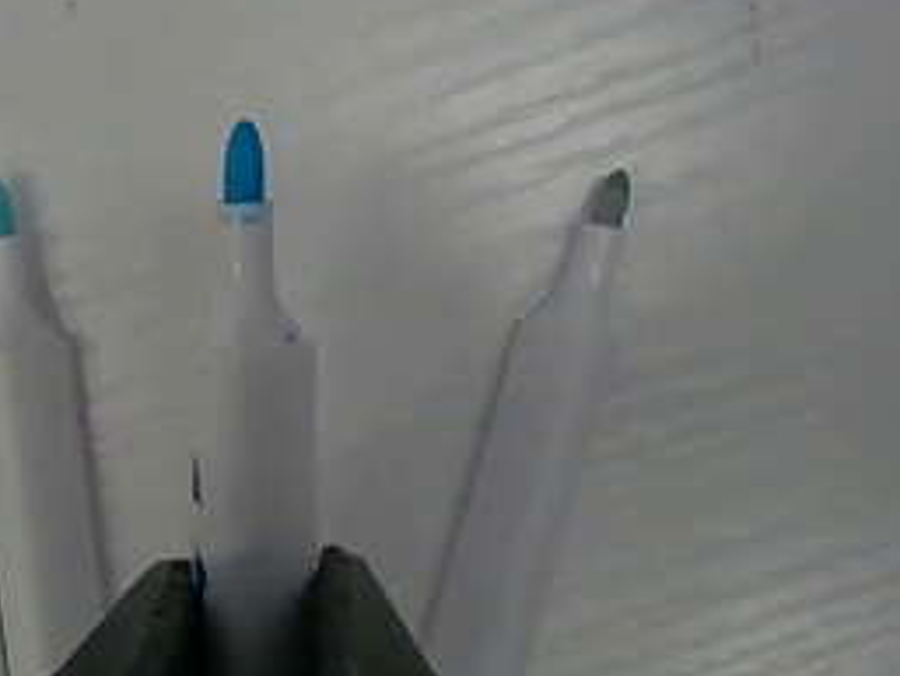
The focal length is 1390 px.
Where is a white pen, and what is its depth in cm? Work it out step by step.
Position in the image: (485, 614)
Endpoints: (488, 426), (586, 454)
Size in pixels = √((586 - 488)² + (454 - 426)²) = 102 px
True size ≈ 1.3 cm
Distance from the camera = focal length · true size / size in pixels = 1390 · 1.3 / 102 = 17.7 cm
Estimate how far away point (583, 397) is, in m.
0.176
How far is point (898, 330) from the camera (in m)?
0.176
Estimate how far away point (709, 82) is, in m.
0.172
